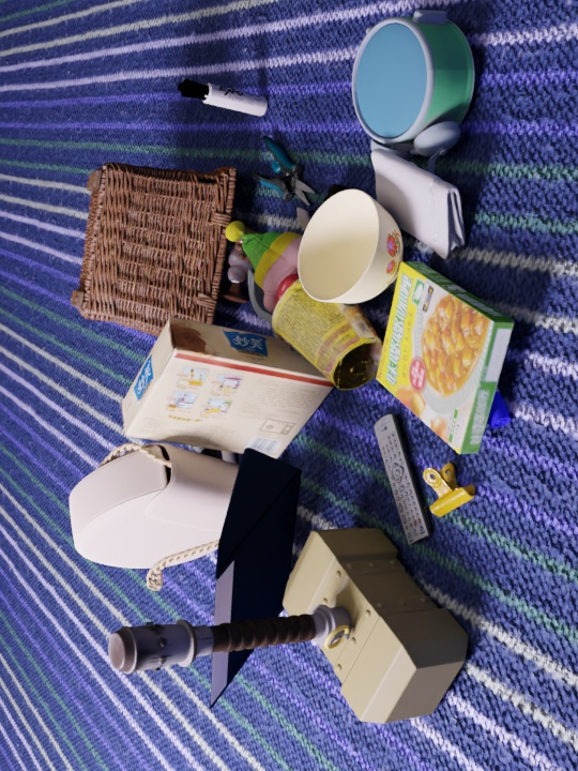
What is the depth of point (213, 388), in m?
1.109
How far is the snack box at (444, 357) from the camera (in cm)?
94.3
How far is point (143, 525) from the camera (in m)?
1.163
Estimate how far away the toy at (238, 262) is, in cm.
129.0
